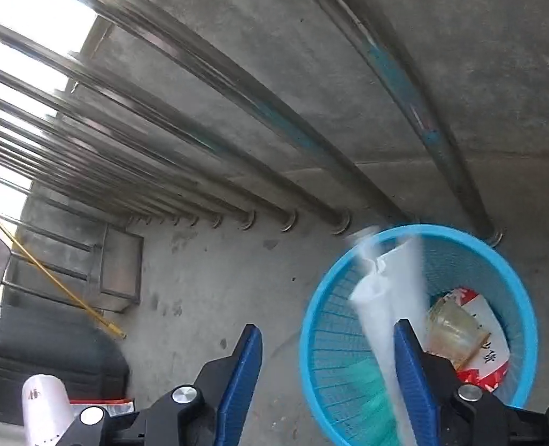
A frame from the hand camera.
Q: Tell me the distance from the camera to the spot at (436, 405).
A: 6.5cm.
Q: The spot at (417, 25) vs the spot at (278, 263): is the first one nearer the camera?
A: Yes.
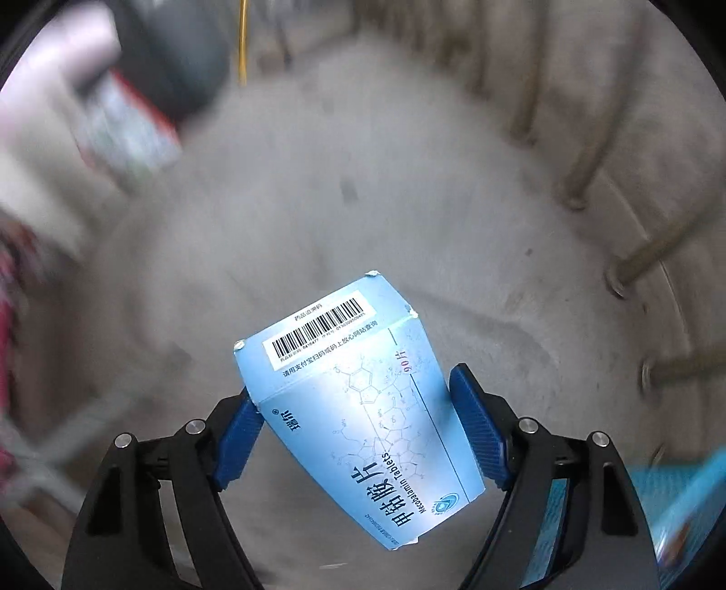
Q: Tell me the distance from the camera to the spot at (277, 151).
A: 51.6cm.
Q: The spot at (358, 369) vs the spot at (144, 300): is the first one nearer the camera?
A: Yes.
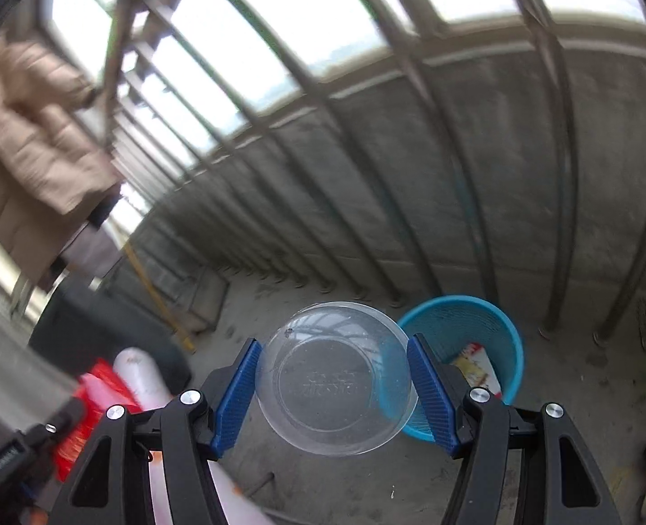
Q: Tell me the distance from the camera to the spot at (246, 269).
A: 146.1cm.
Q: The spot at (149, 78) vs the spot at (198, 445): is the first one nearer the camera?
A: No.
